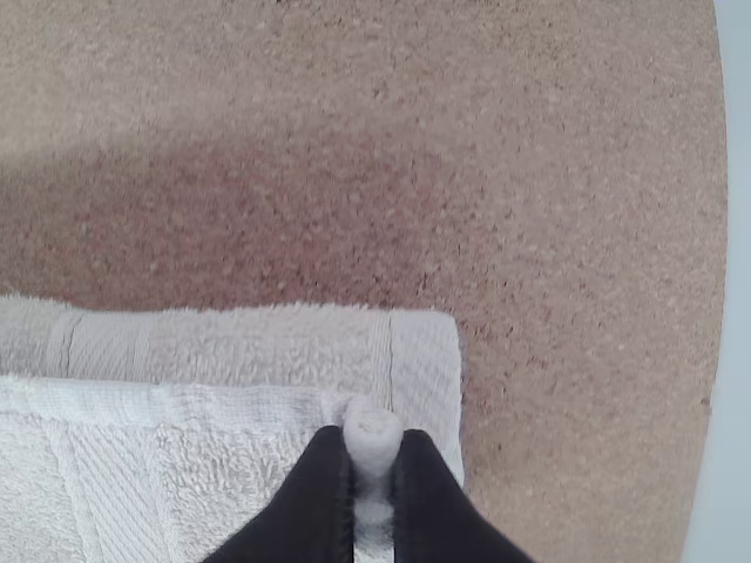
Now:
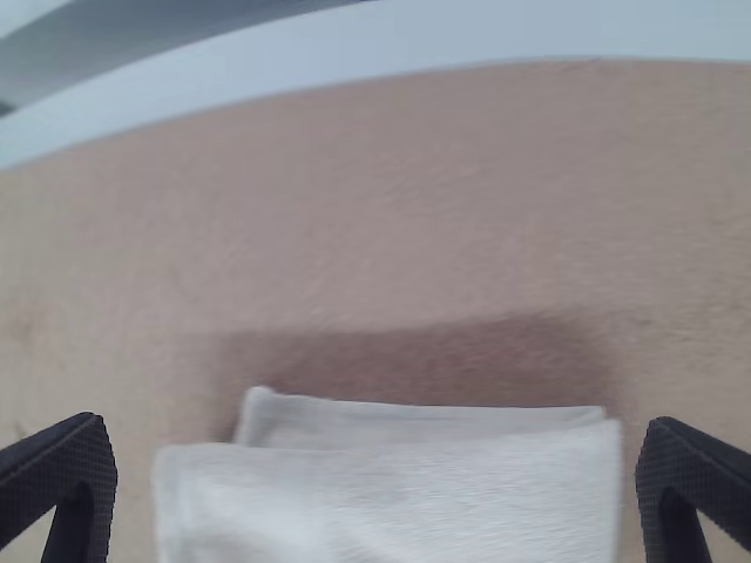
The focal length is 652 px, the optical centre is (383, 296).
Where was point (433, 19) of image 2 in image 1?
out of view
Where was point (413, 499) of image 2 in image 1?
out of view
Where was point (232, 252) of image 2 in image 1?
out of view
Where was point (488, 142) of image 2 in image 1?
out of view
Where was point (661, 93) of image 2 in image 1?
out of view
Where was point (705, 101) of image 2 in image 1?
out of view
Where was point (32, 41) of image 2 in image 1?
out of view
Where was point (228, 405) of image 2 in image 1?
out of view
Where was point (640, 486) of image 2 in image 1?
on the gripper
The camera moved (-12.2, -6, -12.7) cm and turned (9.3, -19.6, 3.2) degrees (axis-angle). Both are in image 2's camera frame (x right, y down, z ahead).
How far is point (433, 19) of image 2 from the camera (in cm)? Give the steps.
In image 1: out of view, so can't triangulate
Depth ≈ 33.1 cm
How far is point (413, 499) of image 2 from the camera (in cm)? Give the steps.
In image 1: out of view, so can't triangulate
Depth ≈ 30.3 cm
